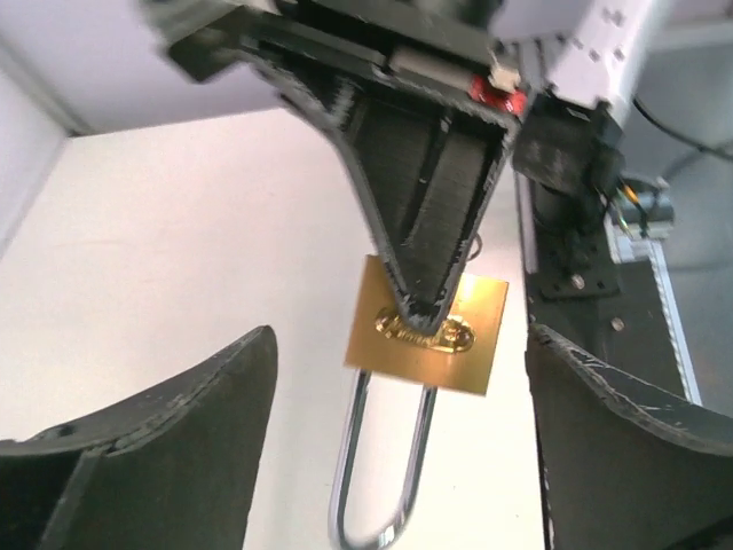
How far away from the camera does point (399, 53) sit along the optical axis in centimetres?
17.2

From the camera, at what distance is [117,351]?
576 millimetres

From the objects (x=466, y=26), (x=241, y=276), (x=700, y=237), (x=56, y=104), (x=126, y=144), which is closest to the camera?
(x=466, y=26)

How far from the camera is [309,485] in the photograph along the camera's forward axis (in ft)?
1.429

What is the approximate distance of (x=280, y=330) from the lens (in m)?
0.531

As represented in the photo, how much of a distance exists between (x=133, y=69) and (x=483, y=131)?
776 mm

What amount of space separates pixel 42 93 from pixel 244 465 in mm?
922

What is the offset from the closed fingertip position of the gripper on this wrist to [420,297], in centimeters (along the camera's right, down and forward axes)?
(1.0, -1.0, 3.3)

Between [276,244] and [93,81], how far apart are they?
1.552 feet

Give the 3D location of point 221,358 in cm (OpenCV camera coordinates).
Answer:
(-3.3, 1.9, 11.7)

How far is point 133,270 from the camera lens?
2.093 ft

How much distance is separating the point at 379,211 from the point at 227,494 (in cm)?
10.7

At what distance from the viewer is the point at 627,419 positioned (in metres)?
0.076

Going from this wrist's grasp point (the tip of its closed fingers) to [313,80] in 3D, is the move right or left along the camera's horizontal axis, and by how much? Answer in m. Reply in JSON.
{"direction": "left", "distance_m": 0.030}

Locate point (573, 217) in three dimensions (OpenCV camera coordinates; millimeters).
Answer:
(199, -56, 457)

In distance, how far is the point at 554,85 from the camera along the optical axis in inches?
15.35

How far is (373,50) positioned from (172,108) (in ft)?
2.512

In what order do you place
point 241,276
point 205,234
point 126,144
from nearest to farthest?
point 241,276 < point 205,234 < point 126,144

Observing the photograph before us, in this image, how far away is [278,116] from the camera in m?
0.730

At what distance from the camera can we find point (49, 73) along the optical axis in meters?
0.810

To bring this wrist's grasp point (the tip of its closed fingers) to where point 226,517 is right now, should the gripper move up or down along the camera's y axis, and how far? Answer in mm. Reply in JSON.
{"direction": "down", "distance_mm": 34}

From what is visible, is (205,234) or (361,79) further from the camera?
(205,234)

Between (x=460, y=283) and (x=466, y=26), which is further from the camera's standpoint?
(x=460, y=283)

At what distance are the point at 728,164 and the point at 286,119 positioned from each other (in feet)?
1.831

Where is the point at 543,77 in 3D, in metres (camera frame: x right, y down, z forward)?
(0.233, -0.260, 0.629)

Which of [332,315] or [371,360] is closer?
[371,360]

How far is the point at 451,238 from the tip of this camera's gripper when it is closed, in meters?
0.049
